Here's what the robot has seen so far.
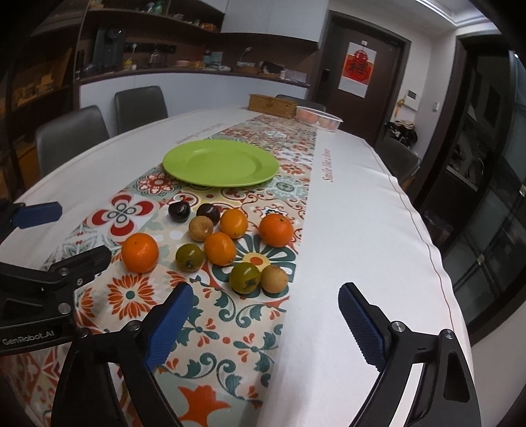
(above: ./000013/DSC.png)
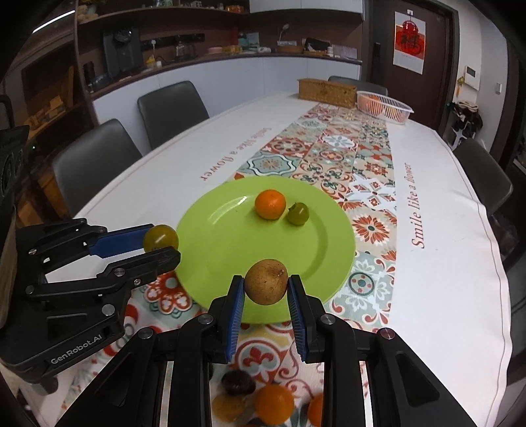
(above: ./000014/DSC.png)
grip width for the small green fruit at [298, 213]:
30 millimeters
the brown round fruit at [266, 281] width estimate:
25 millimeters
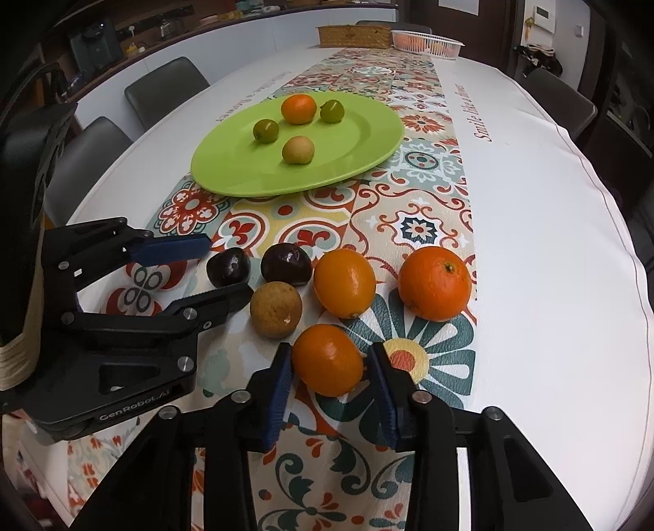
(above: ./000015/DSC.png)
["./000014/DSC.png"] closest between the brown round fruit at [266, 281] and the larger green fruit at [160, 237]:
the brown round fruit
